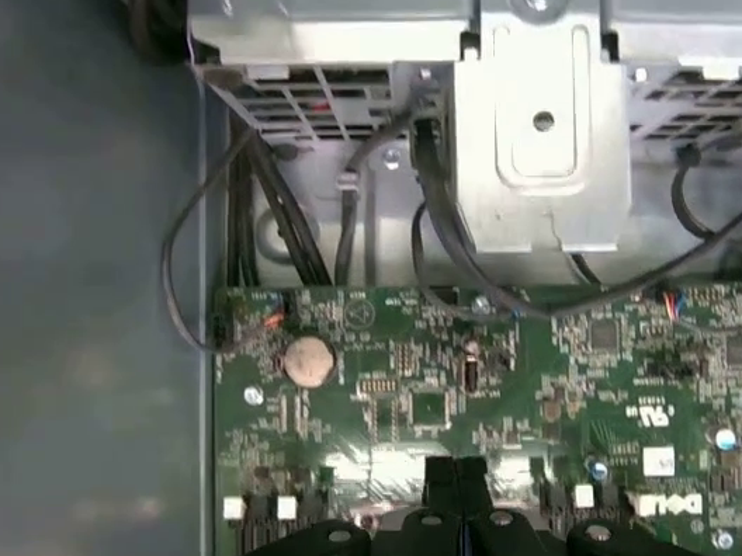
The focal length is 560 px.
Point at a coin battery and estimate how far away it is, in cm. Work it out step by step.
Pixel: (307, 361)
Edge pixels: (289, 343), (326, 380)
Size in pixels = √((326 − 289)² + (380 − 343)²) = 52 px
True size ≈ 2.1 cm
Depth = focal length × true size / size in pixels = 560 × 2.1 / 52 = 22.6 cm
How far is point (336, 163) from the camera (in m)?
0.250
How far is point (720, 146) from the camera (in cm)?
25.0
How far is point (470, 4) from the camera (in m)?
0.155
